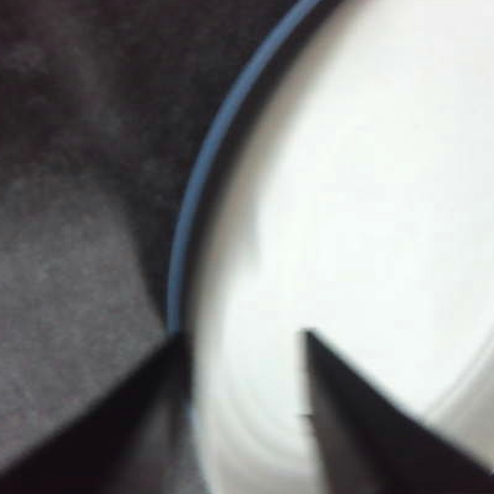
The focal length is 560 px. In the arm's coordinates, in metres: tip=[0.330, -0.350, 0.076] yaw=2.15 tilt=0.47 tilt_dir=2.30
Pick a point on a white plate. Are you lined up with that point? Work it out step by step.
White plate: pixel (424, 205)
Going straight down, the gripper lands at: (183, 277)
Error right in the image ≈ 0.086 m
Error up in the image ≈ 0.011 m
Image right, in the arm's axes = (cos(yaw), sin(yaw)) = (cos(2.15), sin(2.15)) = (-0.547, 0.837)
Image up, in the arm's axes = (-sin(yaw), cos(yaw)) = (-0.837, -0.547)
Move = error right × image right + error up × image up = 0.086 × (-0.547, 0.837) + 0.011 × (-0.837, -0.547) = (-0.056, 0.066) m
Goal = tip + move = (0.330, -0.350) + (-0.056, 0.066) = (0.274, -0.284) m
Length of the move = √((-0.056)² + 0.066²) = 0.087 m
Lined up (within 0.02 m)? 0.087 ≥ 0.02, so no
